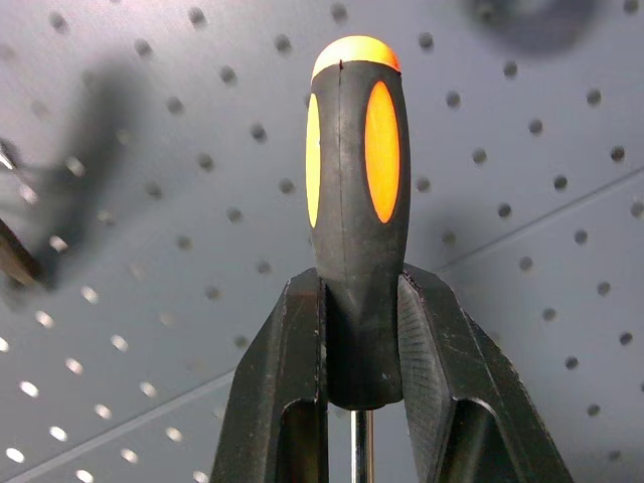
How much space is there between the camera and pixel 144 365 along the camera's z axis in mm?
191

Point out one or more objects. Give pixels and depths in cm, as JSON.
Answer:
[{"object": "screwdriver", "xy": [357, 192], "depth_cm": 8.2}]

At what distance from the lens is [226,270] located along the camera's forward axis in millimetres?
185

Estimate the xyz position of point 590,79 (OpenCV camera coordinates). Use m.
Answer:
(0.118, -0.072, 0.171)

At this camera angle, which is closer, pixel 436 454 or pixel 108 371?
pixel 436 454

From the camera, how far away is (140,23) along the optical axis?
16.4cm

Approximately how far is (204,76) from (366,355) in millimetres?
141

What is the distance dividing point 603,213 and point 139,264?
0.216 meters

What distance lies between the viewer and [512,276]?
0.187m

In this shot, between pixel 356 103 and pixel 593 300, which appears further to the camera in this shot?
pixel 593 300

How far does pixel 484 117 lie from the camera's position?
0.173 meters

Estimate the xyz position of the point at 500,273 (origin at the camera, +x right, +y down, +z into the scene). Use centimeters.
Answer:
(8.5, 1.4, 18.6)

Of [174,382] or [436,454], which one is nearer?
[436,454]

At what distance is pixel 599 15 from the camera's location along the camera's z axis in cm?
16.8

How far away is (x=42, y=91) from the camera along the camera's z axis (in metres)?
0.165

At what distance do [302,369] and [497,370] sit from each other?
32 millimetres

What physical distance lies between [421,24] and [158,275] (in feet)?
0.526

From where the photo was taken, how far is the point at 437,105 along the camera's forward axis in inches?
6.74
